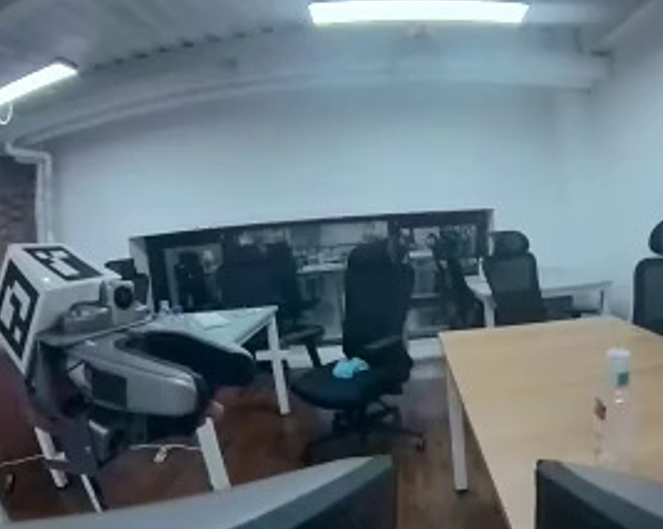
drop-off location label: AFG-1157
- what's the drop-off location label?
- AFG-1157
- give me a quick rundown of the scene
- It's an office-type room with white walls, a dark wood-look floor and bright ceiling lights. There are several black office chairs and some tables, including a light wood one on the right with a bottle on it. A grey and black robotic device with a white marker box is on the left.
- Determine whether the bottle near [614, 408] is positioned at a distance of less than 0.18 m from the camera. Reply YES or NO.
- NO
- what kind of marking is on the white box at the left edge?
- black and white square fiducial-style markers
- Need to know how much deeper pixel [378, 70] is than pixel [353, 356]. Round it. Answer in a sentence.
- Behind pixel [353, 356], at a greater camera distance, sits pixel [378, 70], by 0.6 m.
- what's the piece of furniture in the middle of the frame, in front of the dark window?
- black office chair
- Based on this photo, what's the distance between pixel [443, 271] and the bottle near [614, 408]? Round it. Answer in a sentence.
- The estimated distance from the bottle near [614, 408] to pixel [443, 271] is 2.4 m.
